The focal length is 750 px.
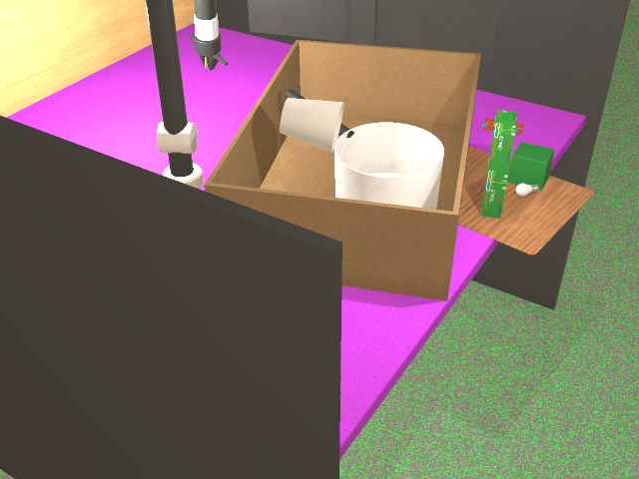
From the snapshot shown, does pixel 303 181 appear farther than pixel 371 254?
Yes

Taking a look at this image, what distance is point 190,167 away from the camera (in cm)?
146.4

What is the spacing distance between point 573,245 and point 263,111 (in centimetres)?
139.1

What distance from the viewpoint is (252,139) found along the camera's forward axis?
139.4cm

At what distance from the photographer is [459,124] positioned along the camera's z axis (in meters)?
1.684

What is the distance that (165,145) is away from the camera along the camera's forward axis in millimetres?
1414

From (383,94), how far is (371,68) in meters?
0.066

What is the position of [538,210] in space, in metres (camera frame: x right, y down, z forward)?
(0.411, -0.055, 1.424)

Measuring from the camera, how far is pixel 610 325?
7.053ft

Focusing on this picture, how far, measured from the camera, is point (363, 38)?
67.60 inches

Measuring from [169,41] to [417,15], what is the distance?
626 mm

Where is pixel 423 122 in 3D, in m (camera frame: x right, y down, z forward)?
(0.234, -0.264, 1.698)

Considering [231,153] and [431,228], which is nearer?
[431,228]

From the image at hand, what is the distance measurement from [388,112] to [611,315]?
38.37 inches

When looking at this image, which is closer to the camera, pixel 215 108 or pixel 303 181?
pixel 303 181

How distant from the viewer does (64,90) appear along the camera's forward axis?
1.857 meters

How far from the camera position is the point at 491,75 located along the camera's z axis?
6.300 feet
